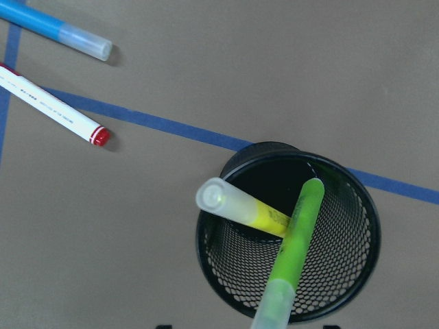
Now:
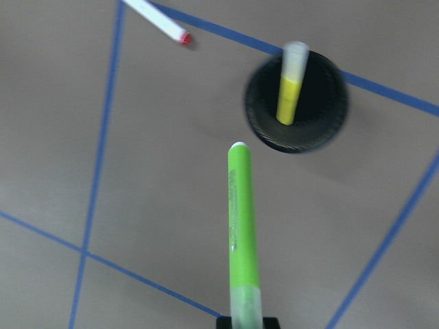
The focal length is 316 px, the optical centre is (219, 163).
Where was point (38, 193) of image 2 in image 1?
out of view
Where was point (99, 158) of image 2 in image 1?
out of view
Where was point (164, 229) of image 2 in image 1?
out of view
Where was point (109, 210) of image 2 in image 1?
out of view
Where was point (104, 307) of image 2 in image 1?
out of view
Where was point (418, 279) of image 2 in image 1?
out of view
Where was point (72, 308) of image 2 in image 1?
out of view
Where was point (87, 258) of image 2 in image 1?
out of view
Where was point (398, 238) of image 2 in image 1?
out of view
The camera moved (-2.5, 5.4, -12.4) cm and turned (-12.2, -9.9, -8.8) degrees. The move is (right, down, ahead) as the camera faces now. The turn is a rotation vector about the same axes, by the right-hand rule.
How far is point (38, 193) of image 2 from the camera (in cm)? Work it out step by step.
In image 1: out of view, so can't triangulate
Estimated depth ~ 52.4 cm
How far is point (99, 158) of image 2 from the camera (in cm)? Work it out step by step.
In image 1: out of view, so can't triangulate
Estimated depth ~ 46.8 cm
